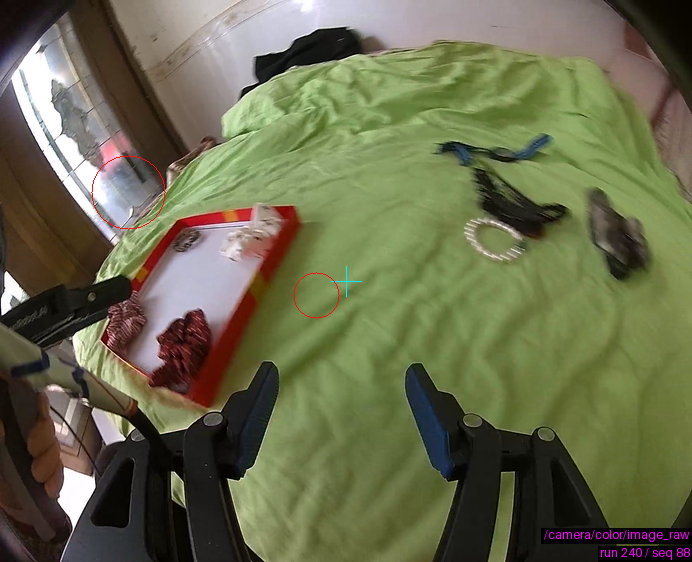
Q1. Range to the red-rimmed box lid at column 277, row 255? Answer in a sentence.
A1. From the lens, the red-rimmed box lid at column 277, row 255 is about 299mm away.

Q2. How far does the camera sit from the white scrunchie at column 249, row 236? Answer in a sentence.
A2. The distance from the camera to the white scrunchie at column 249, row 236 comes out to 291mm.

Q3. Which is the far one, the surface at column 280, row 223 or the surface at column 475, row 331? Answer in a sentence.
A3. As for the surface at column 280, row 223 and the surface at column 475, row 331, the farther away is the surface at column 280, row 223.

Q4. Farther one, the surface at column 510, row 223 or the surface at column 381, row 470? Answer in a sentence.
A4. When the surface at column 510, row 223 and the surface at column 381, row 470 are compared by camera distance, the farther is the surface at column 510, row 223.

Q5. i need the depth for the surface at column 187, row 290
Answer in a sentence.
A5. By my estimate, the surface at column 187, row 290 is 319mm from the camera.

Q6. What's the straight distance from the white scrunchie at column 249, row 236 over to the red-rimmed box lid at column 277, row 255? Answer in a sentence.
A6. Between the white scrunchie at column 249, row 236 and the red-rimmed box lid at column 277, row 255, the distance is 41mm.

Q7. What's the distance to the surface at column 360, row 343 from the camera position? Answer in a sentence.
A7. The depth at the surface at column 360, row 343 is 220mm.

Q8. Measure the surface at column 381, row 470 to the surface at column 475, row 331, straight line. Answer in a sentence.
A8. The surface at column 381, row 470 and the surface at column 475, row 331 are 132mm apart.

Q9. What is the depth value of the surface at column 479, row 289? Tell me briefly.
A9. The depth of the surface at column 479, row 289 is 220mm.

